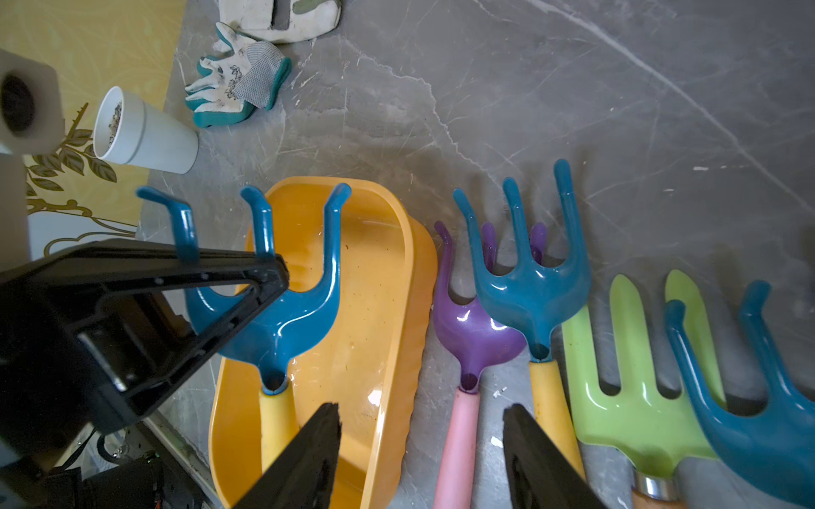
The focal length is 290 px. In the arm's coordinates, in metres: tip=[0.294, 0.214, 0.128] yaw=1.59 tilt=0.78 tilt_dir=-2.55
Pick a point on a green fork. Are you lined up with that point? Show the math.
Green fork: at (635, 421)
Spot straight below the gripper: (498, 362)
Error right in the image ≈ 0.075 m
Error up in the image ≈ -0.023 m
Image right, in the arm's axes = (cos(yaw), sin(yaw)) = (cos(1.59), sin(1.59)) = (-0.019, 1.000)
Image up, in the arm's axes = (-sin(yaw), cos(yaw)) = (-1.000, -0.019)
Move = error right · image right + error up · image up = 0.075 · (-0.019, 1.000) + (-0.023) · (-1.000, -0.019) = (0.022, 0.075) m
New position = tip + move = (0.294, 0.214) + (0.022, 0.075) = (0.316, 0.289) m
Distance to move = √(0.022² + 0.075²) = 0.078 m
Lined up (within 0.02 m)? 0.078 ≥ 0.02, so no
